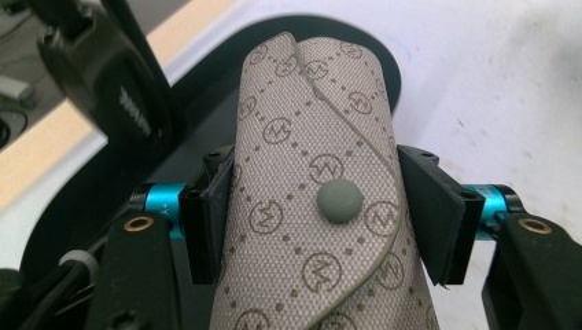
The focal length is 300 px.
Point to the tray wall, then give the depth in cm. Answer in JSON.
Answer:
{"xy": [207, 90], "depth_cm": 24.9}

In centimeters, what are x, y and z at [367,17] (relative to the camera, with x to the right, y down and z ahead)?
(8.5, -16.1, 32.5)

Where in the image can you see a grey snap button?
(341, 201)

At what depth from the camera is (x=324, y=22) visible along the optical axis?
260 millimetres

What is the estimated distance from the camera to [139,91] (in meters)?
0.164

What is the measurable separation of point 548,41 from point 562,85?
5.9 centimetres

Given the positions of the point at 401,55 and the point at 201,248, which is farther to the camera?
the point at 401,55

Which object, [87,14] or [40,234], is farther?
[40,234]

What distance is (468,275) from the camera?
0.578 feet

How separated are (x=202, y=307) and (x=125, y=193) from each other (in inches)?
3.74

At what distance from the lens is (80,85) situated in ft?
0.437

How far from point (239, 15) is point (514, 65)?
0.951 feet

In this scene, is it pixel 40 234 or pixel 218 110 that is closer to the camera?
pixel 40 234

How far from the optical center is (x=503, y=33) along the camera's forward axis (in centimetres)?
29.9

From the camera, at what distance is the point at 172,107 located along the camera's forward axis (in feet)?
0.677

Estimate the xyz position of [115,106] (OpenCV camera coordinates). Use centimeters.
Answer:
(-8.9, -3.0, 15.2)

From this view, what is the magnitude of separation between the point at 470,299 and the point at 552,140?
5.97 inches

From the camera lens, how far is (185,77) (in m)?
0.225

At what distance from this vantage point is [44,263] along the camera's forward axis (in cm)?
16.6
